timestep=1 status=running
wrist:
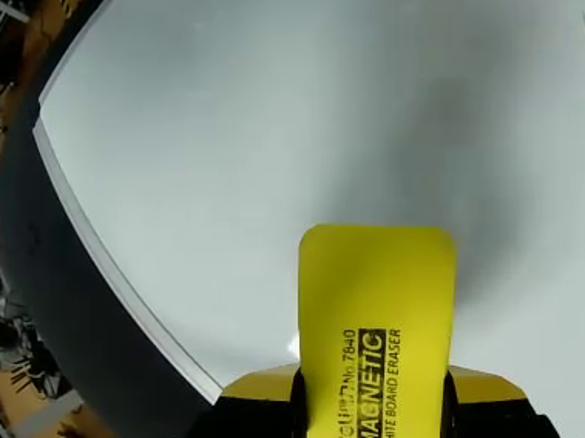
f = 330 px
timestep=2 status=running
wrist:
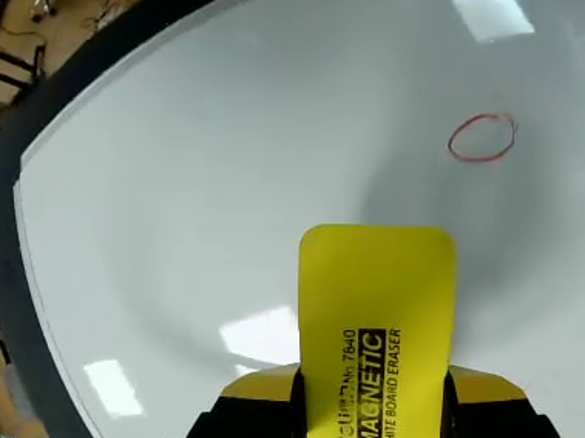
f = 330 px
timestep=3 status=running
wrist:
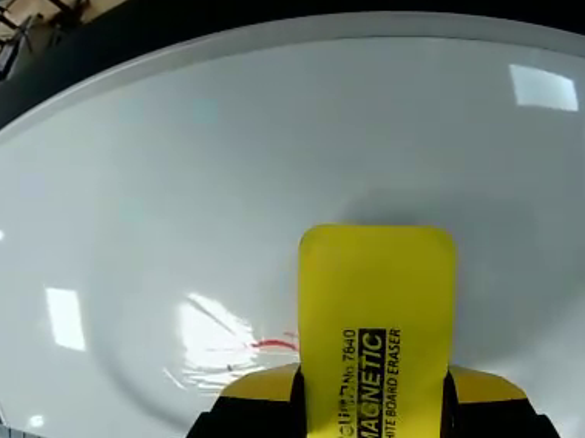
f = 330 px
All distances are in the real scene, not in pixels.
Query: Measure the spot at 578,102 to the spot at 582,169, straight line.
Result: 3.5 cm
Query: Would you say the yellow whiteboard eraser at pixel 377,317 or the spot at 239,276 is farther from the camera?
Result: the spot at 239,276
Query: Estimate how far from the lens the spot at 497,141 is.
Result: 11.4 cm
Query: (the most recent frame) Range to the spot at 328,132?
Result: 13.1 cm
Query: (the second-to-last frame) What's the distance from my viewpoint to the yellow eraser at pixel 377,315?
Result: 8.5 cm
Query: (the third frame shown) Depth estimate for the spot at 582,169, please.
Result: 10.3 cm
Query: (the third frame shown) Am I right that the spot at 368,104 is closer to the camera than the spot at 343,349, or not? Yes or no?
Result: no
